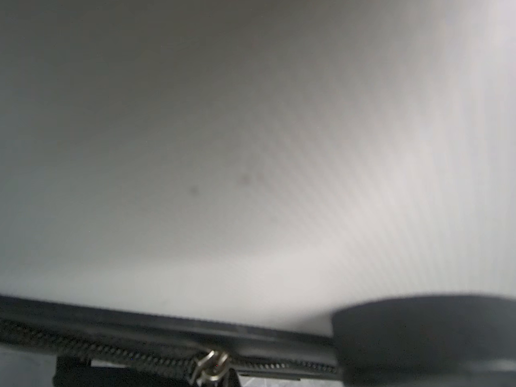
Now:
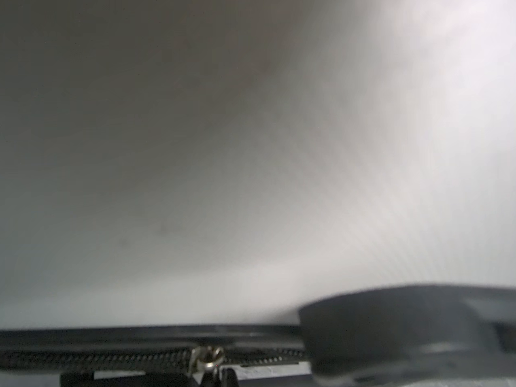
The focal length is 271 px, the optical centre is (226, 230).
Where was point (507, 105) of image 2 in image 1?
out of view
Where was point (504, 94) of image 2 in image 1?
out of view
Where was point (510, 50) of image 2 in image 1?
out of view
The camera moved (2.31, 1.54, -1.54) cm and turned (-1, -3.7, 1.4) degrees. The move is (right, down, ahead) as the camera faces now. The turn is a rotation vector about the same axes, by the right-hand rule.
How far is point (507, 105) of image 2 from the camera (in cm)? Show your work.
Same point in image 1: out of view, so can't triangulate
Depth by eye ~ 4.0 cm
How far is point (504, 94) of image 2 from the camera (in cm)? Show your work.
Same point in image 1: out of view, so can't triangulate
Depth by eye ~ 4.0 cm
